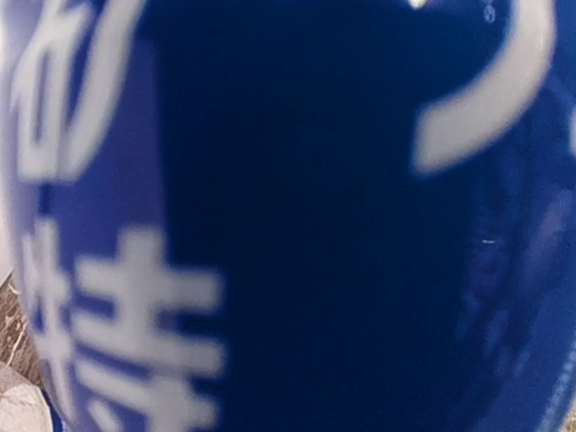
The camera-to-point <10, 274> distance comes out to 0.49 metres.
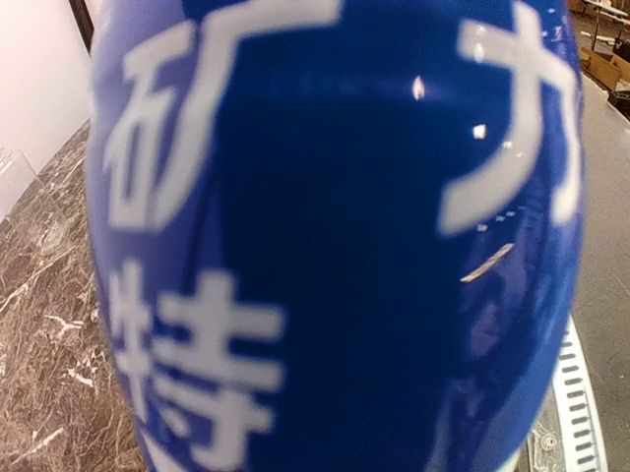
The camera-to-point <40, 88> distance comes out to 0.55 metres.
